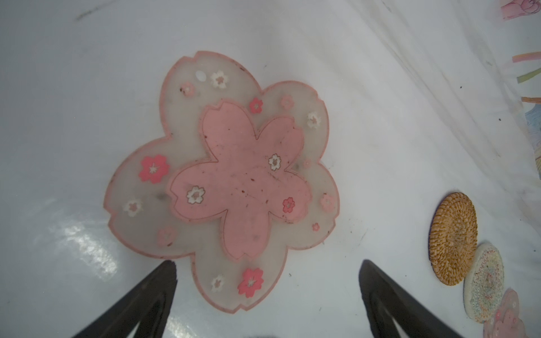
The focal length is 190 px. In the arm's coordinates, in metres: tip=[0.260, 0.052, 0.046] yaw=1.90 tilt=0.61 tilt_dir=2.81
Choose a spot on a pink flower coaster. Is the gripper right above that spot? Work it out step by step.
Pink flower coaster: pixel (224, 194)
Spot straight below the gripper: (243, 244)
Gap right in the image: about -0.013 m
Gap up in the image: about 0.033 m
Image right, in the arm's axes = (cos(yaw), sin(yaw)) = (cos(1.90), sin(1.90)) = (-0.323, 0.946)
Image up, in the arm's axes = (-sin(yaw), cos(yaw)) = (-0.946, -0.323)
Move = gap right * image right + gap up * image up = -0.013 * (-0.323, 0.946) + 0.033 * (-0.946, -0.323) = (-0.027, -0.023) m
New position = tip + move = (0.260, 0.052) + (-0.027, -0.023) = (0.233, 0.029) m
Distance to move = sqrt((-0.027)^2 + (-0.023)^2) = 0.035 m
Lined up (within 0.02 m)? 0.035 >= 0.02, so no
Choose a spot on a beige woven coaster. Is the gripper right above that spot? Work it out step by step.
Beige woven coaster: pixel (453, 229)
Spot straight below the gripper: (243, 244)
Gap right in the image: about 0.269 m
Gap up in the image: about -0.025 m, after correcting for the viewing angle (in raw pixels, the point is above the landing spot)
Image right, in the arm's axes = (cos(yaw), sin(yaw)) = (cos(1.90), sin(1.90)) = (-0.323, 0.946)
Image up, in the arm's axes = (-sin(yaw), cos(yaw)) = (-0.946, -0.323)
Move = gap right * image right + gap up * image up = 0.269 * (-0.323, 0.946) + (-0.025) * (-0.946, -0.323) = (-0.063, 0.263) m
New position = tip + move = (0.260, 0.052) + (-0.063, 0.263) = (0.197, 0.315) m
Distance to move = sqrt((-0.063)^2 + 0.263^2) = 0.270 m
Lined up (within 0.02 m)? 0.270 >= 0.02, so no
